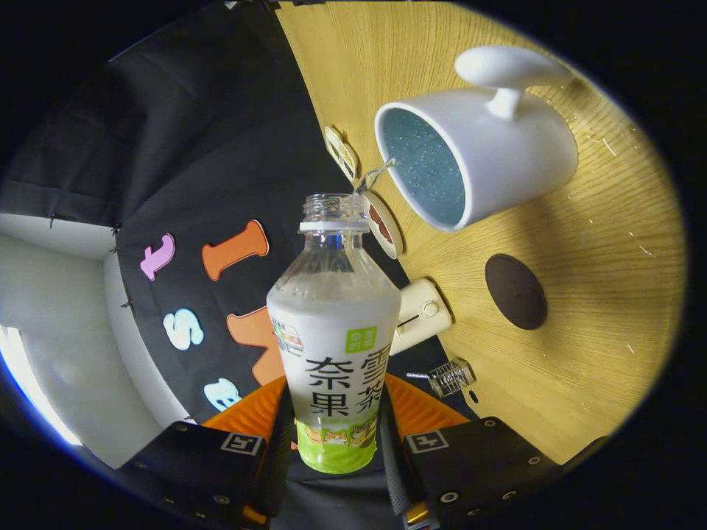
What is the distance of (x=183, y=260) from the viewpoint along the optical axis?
848mm

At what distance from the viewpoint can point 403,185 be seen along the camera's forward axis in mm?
129

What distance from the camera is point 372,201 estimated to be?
0.528 metres

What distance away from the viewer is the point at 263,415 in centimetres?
8.3

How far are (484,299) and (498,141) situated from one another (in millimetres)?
272

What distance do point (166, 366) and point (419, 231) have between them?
129.5 cm

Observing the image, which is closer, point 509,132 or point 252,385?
point 509,132

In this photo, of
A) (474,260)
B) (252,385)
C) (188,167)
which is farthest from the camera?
(188,167)

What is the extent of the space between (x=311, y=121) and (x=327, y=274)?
105.5 cm

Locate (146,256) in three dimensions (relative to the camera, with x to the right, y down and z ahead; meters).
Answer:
(-1.041, -0.065, 0.891)

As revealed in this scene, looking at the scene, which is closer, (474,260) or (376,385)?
(376,385)

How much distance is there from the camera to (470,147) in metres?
0.070

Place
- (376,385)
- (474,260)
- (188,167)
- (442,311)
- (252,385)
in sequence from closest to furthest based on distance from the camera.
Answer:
(376,385), (474,260), (442,311), (252,385), (188,167)

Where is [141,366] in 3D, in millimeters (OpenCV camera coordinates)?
(-1514, 834, 1063)

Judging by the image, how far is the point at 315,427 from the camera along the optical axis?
0.099 m

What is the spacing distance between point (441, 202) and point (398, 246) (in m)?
0.408

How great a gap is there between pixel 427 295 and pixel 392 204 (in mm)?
218

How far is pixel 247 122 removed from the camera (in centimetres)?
82.6

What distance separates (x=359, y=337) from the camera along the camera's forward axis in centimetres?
8.4

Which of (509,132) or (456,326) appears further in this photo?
(456,326)

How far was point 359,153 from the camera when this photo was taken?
48.2cm

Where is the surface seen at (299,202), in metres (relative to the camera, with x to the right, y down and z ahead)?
(-0.188, -0.254, 0.811)

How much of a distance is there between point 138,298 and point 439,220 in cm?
142.3
